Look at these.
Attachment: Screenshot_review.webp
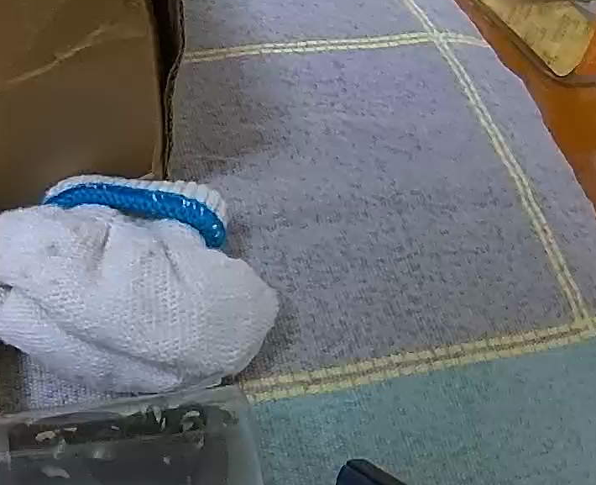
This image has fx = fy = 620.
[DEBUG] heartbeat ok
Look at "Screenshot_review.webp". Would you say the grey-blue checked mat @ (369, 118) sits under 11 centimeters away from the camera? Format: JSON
{"estimate": false}
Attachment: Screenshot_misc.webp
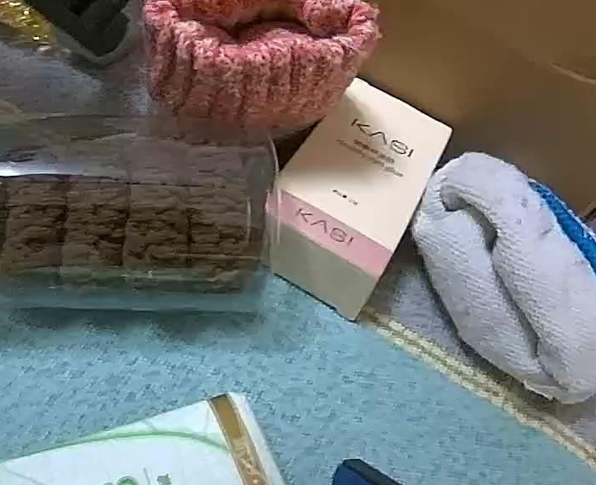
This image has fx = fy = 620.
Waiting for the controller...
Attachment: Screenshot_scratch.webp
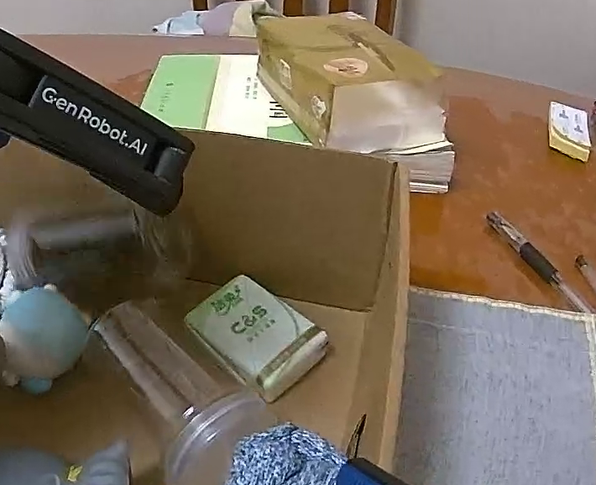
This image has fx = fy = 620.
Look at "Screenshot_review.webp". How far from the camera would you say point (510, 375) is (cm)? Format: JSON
{"estimate_cm": 19.5}
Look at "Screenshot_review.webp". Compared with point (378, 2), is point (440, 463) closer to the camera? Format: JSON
{"estimate": true}
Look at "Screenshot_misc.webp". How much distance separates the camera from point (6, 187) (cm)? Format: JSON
{"estimate_cm": 13.7}
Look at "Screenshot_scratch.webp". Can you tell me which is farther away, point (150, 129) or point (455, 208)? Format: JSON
{"estimate": "point (455, 208)"}
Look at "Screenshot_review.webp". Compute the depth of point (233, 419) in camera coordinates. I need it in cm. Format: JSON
{"estimate_cm": 11.4}
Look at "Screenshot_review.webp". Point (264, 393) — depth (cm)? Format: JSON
{"estimate_cm": 17.9}
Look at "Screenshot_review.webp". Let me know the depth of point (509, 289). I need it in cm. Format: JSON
{"estimate_cm": 21.4}
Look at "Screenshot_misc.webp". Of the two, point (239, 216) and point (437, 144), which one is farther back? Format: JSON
{"estimate": "point (437, 144)"}
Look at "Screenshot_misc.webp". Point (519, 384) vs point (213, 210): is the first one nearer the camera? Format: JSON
{"estimate": false}
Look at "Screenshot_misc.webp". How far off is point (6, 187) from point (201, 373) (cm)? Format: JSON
{"estimate_cm": 7.1}
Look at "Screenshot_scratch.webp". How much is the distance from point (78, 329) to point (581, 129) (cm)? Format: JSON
{"estimate_cm": 46.0}
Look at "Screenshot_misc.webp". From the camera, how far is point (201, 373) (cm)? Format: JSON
{"estimate_cm": 16.4}
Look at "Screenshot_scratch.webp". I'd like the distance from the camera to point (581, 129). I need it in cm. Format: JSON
{"estimate_cm": 52.3}
